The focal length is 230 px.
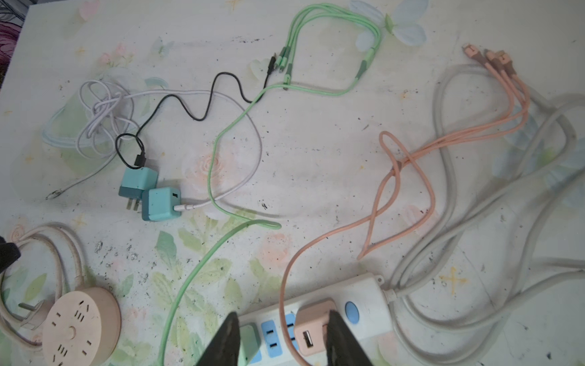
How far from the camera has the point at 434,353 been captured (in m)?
0.232

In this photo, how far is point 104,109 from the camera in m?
0.359

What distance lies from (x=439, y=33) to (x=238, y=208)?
34.1 centimetres

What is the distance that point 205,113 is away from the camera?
34.5 centimetres

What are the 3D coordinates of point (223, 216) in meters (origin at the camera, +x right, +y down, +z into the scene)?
(-0.097, 0.045, 0.308)

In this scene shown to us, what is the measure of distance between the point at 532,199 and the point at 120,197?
539 mm

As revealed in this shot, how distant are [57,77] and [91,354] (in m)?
0.485

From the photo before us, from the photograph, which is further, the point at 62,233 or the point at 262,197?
the point at 62,233

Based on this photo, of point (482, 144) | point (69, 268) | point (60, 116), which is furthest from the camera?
point (60, 116)

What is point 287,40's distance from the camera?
350 millimetres

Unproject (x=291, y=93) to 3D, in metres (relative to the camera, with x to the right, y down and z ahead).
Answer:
(-0.003, -0.119, 0.331)

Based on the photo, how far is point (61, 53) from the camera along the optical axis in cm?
45.0

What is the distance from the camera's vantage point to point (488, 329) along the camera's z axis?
23.0cm

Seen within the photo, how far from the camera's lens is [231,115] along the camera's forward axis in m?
0.342

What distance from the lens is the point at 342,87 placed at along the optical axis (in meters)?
0.319

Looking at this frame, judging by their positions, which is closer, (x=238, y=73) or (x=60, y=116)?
(x=238, y=73)

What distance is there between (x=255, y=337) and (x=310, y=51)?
356 millimetres
